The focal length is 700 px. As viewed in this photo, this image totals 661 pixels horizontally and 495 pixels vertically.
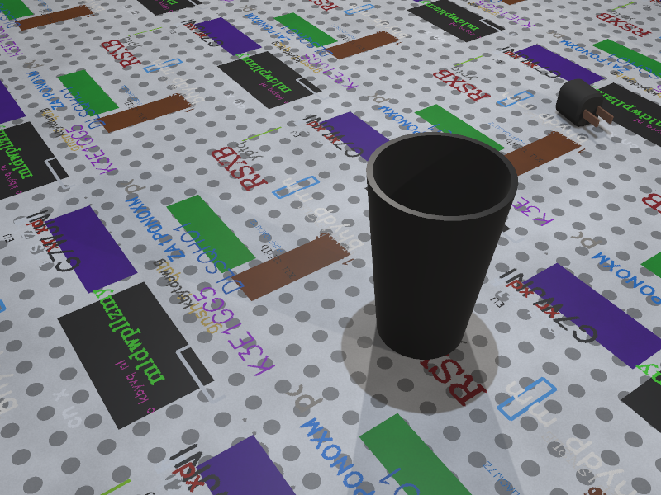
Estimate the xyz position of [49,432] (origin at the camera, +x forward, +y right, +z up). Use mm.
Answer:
(337, -135, -89)

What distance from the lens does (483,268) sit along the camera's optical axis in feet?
1.091

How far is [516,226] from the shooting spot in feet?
1.495

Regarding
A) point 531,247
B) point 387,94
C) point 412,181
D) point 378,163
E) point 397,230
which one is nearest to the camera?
point 397,230

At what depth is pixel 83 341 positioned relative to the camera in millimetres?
379

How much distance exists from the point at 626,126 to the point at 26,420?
1.528 feet

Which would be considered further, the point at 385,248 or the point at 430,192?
the point at 430,192

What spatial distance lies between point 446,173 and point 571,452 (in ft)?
0.482

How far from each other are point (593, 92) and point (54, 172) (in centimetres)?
39.9

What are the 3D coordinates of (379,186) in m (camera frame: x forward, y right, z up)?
(0.342, 0.024, 0.030)

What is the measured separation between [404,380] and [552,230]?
0.524ft

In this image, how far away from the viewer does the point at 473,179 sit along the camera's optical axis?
0.350m

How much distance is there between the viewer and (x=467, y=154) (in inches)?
13.61

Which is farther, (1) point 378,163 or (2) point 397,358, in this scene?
(2) point 397,358

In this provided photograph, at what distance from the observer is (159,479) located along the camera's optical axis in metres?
0.319

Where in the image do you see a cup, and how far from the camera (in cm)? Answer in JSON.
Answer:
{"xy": [430, 248], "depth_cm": 30.9}

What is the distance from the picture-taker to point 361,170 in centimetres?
50.0

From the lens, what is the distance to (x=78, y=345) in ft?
1.239
